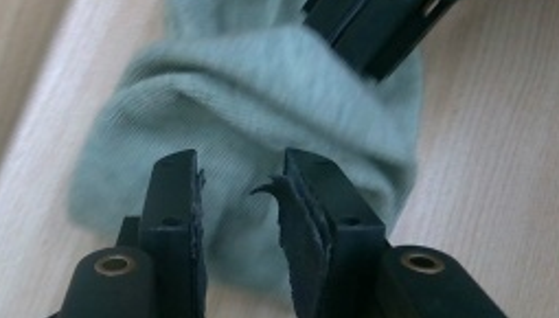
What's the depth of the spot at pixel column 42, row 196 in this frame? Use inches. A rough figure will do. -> 5 in
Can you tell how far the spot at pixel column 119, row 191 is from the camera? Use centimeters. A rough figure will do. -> 11 cm
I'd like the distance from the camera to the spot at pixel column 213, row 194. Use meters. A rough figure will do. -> 0.11 m
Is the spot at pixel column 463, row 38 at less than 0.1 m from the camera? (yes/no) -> no
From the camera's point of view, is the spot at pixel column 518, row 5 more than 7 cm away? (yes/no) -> yes
